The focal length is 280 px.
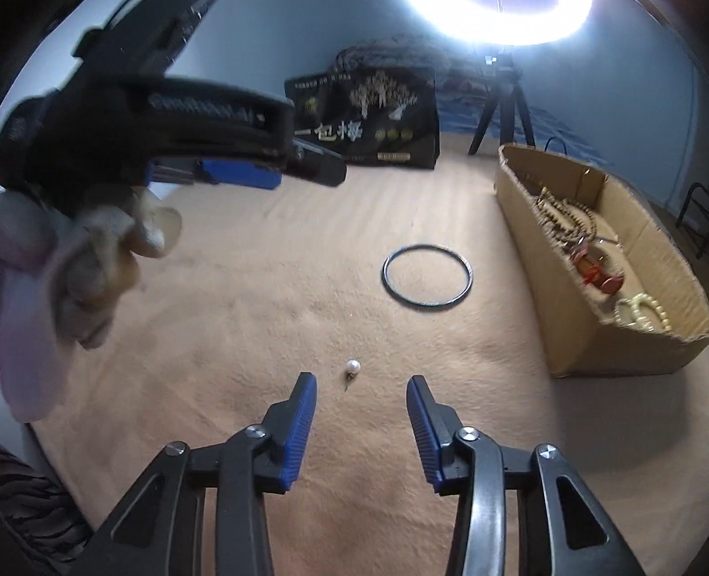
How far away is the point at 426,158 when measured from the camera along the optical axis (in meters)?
0.352

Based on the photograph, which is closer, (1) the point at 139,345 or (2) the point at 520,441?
(2) the point at 520,441

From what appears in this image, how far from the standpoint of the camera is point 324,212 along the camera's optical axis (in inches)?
11.79

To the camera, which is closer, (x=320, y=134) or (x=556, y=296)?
(x=556, y=296)

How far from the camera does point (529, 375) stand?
144mm

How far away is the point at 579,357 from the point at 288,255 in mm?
243

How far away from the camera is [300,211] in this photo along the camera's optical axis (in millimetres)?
307

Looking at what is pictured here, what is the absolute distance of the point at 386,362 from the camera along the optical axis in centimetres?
16.7

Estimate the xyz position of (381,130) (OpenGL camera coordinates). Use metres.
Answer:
(0.037, 0.226, -0.350)

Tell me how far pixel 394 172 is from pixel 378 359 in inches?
11.22

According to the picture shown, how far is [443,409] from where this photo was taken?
0.087 m

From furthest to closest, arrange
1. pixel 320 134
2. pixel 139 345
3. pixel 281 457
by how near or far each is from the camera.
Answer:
pixel 320 134 → pixel 139 345 → pixel 281 457

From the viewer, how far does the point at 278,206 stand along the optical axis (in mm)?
326

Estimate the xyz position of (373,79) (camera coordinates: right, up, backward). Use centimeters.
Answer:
(2.5, 29.6, -30.9)

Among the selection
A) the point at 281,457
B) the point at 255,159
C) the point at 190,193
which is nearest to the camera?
the point at 281,457

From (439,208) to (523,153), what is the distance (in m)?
0.136

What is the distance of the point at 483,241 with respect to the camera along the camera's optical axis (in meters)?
0.236

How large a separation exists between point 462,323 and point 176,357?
0.732 feet

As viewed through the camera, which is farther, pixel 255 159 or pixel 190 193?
pixel 190 193

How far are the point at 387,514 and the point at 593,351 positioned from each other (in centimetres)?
14.0

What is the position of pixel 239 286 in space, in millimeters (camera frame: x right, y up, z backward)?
(-102, 2, -233)

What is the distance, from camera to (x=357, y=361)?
17.0cm

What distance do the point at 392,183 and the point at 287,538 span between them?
36.5 cm
